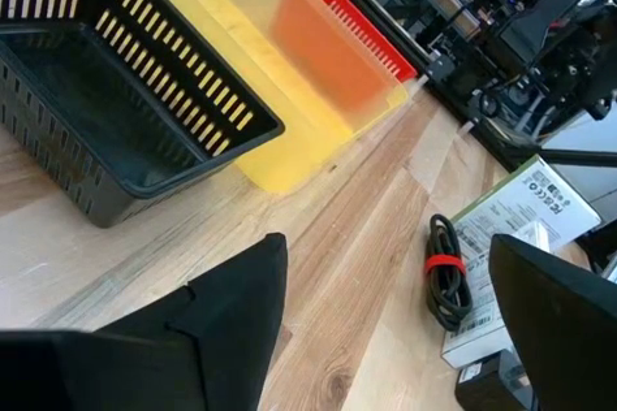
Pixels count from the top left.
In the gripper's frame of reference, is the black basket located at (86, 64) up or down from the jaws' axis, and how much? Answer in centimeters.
up by 3.5 centimeters

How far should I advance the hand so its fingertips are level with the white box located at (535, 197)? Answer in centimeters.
25.0 centimeters

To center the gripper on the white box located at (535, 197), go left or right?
right

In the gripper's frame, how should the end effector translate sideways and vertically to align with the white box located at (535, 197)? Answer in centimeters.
right by 14.9 centimeters; down by 8.5 centimeters

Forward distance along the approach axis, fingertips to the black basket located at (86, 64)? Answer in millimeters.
170 millimeters

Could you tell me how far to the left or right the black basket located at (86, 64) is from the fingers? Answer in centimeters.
left by 17.6 centimeters

